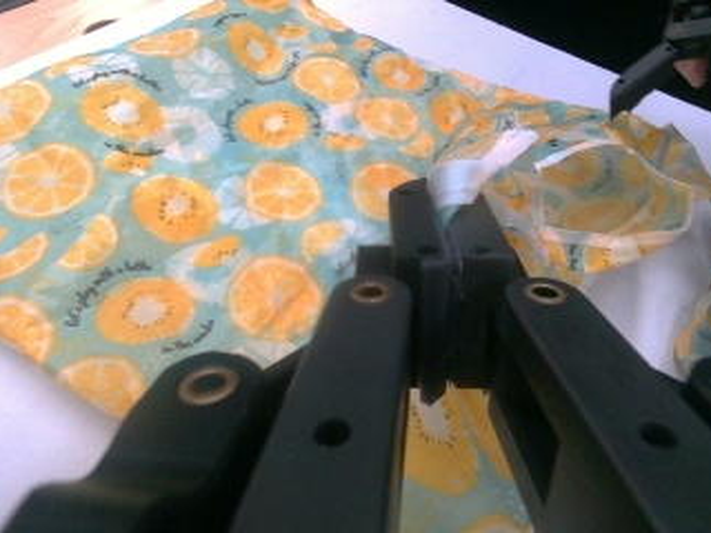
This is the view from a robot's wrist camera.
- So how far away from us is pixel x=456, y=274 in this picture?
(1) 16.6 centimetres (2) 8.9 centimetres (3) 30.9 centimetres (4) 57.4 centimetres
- (2) 8.9 centimetres
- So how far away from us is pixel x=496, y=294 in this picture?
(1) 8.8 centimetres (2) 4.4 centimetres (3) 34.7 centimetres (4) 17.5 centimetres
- (1) 8.8 centimetres
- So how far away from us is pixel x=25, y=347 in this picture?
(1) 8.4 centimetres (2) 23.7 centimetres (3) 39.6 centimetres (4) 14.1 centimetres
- (2) 23.7 centimetres
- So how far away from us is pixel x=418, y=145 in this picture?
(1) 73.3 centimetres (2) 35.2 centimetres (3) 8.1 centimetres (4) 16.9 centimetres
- (2) 35.2 centimetres
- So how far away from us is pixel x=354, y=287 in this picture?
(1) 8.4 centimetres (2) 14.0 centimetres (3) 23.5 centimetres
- (1) 8.4 centimetres
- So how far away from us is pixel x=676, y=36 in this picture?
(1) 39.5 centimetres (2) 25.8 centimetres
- (2) 25.8 centimetres
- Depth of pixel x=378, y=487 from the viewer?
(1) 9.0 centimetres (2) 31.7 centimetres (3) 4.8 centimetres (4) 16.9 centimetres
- (3) 4.8 centimetres
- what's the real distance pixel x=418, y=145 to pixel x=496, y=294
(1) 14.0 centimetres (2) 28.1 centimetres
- (2) 28.1 centimetres
